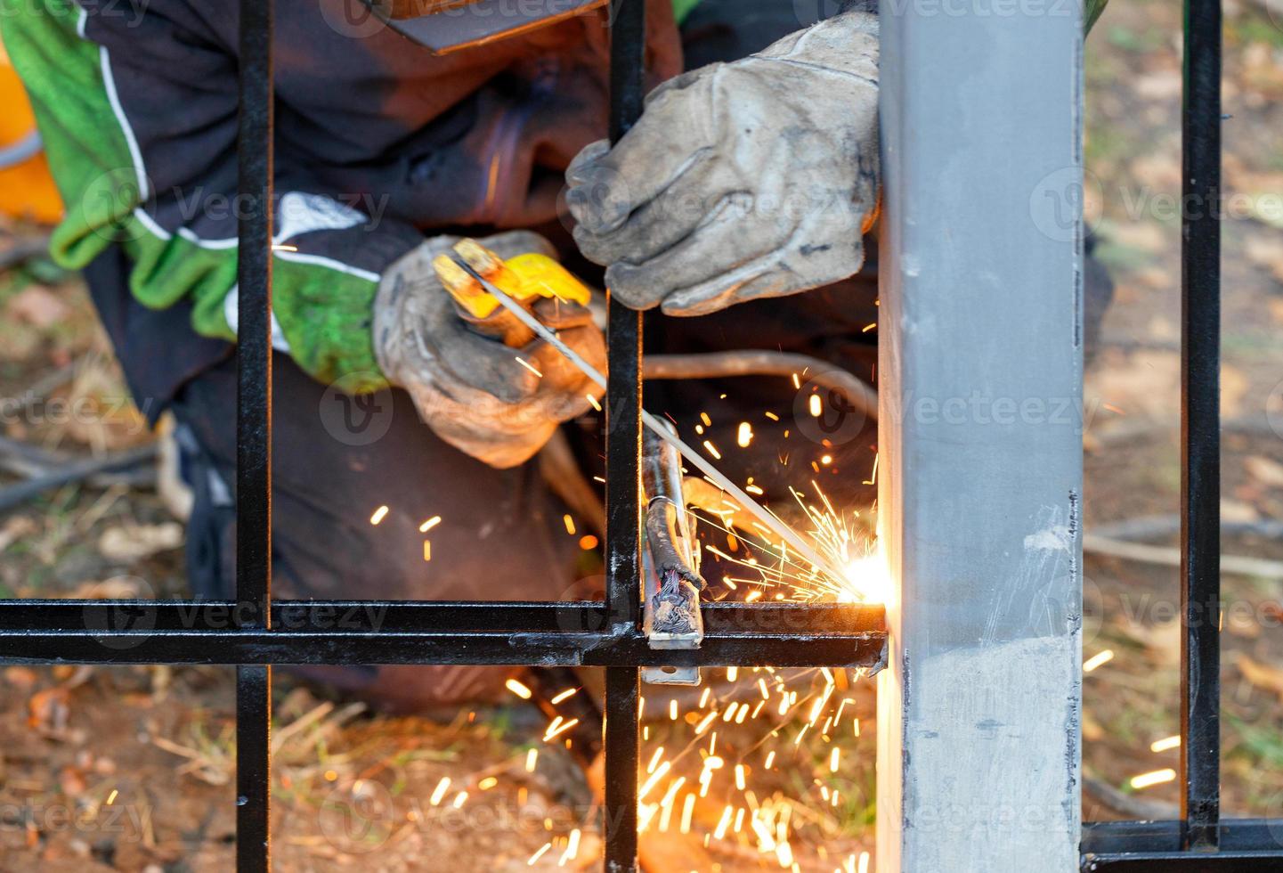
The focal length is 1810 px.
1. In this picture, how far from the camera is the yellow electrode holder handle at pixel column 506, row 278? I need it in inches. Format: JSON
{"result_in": 38.9}
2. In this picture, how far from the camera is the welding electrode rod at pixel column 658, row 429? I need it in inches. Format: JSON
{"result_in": 35.0}
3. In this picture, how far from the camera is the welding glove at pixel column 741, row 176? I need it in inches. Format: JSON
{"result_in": 33.0}
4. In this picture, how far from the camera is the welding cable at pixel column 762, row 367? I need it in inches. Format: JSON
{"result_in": 46.0}
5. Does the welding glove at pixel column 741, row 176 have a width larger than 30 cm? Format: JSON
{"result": false}
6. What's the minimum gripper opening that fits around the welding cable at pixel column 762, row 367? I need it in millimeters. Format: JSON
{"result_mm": 15}
